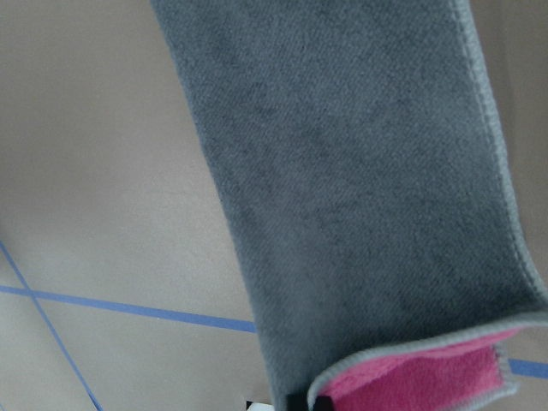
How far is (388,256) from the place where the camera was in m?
0.194

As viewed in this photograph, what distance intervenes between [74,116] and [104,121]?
0.029 metres

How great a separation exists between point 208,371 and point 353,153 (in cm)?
26.3

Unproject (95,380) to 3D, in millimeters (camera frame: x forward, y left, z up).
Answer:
(502, 228, -225)

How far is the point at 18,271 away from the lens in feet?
1.448

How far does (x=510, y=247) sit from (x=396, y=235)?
50 mm

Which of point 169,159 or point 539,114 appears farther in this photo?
point 169,159

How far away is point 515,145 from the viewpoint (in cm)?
16.3

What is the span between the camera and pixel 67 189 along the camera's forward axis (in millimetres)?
325

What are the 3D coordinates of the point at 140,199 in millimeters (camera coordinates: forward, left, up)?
(289, 98, 4)

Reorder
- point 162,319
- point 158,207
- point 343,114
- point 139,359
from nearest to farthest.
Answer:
point 343,114 < point 158,207 < point 162,319 < point 139,359

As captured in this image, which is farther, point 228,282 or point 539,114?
point 228,282

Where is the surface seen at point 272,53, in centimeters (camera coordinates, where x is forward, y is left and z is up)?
(18.5, 0.1, 7.1)

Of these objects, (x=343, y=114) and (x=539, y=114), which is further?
(x=343, y=114)

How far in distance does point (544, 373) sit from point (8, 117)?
0.406 m

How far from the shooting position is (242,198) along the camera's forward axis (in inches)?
8.21

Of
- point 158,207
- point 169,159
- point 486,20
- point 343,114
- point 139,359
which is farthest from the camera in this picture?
point 139,359

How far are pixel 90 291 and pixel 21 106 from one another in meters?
0.184

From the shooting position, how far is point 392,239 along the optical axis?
0.192m

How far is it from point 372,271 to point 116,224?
0.215 metres

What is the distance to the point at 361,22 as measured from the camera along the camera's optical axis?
6.63 inches

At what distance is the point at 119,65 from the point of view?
0.240 m

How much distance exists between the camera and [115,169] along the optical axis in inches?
11.32
